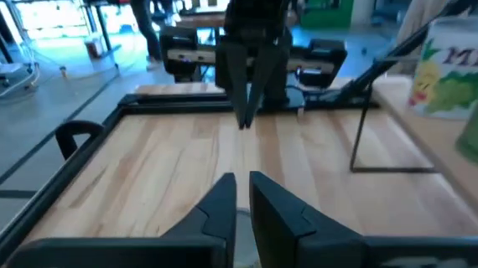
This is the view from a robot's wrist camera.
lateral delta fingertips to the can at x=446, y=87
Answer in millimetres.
212 millimeters to the right
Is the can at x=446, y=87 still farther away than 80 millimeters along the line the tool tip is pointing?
yes
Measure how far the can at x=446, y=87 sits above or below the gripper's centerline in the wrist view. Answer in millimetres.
12 millimeters up
